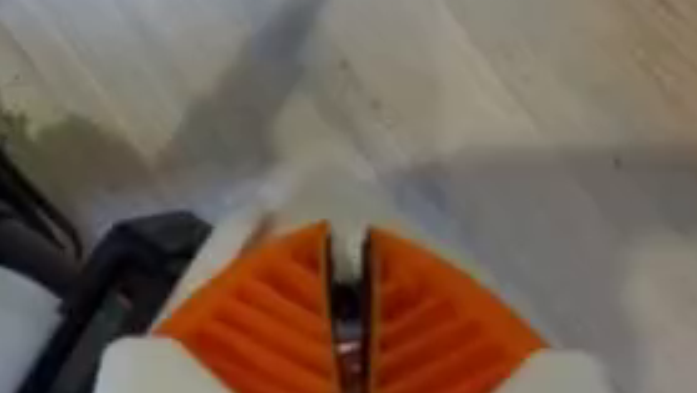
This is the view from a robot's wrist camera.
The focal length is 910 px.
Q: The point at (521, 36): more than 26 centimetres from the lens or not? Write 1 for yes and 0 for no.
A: 1
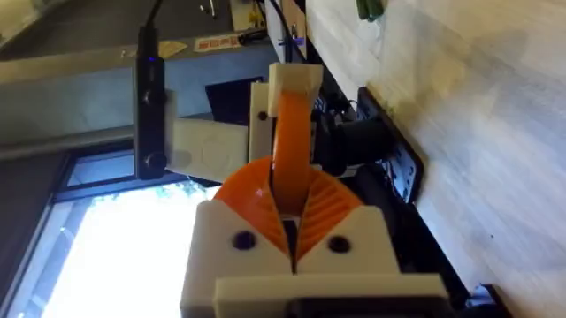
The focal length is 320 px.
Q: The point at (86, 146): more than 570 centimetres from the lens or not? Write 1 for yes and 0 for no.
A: 0
